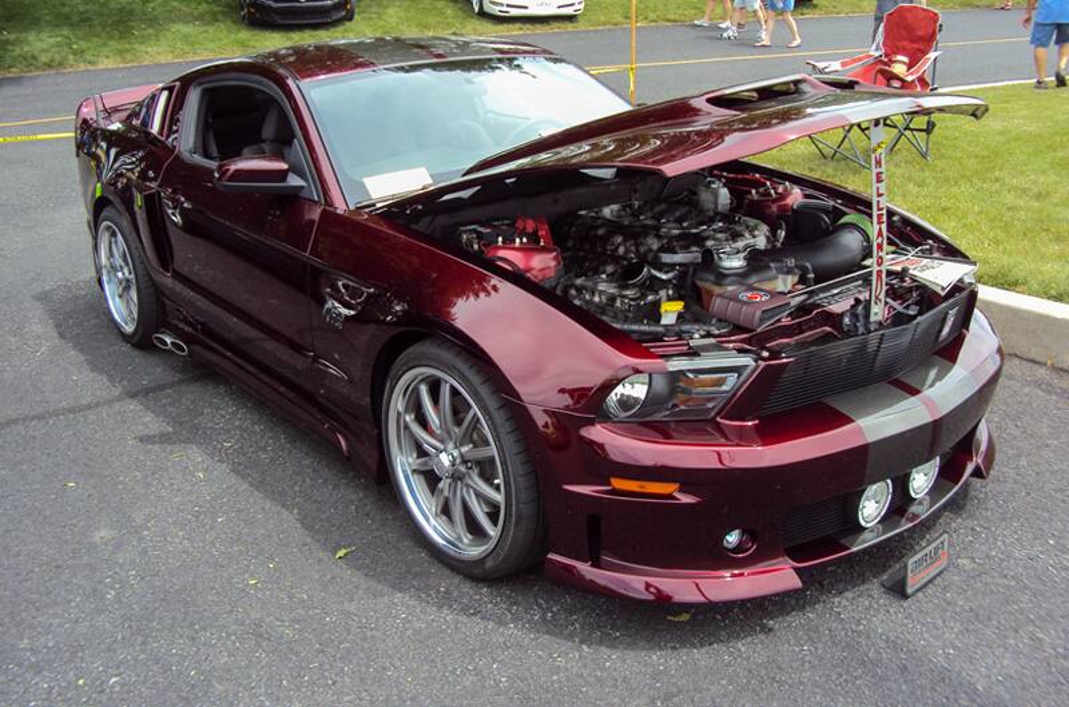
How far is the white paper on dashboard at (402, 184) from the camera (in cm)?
373.8
